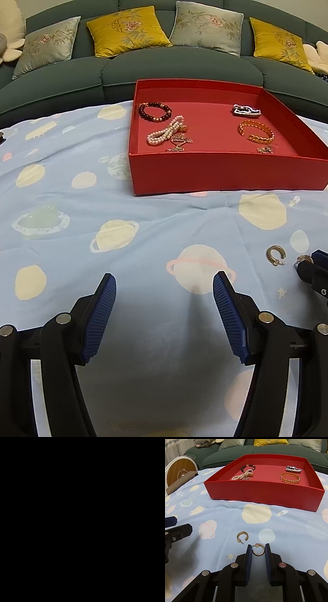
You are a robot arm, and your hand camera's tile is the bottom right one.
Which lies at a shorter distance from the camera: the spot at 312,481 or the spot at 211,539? the spot at 211,539
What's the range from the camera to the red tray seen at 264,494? ~160 millimeters
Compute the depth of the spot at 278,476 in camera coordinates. ~248 millimeters
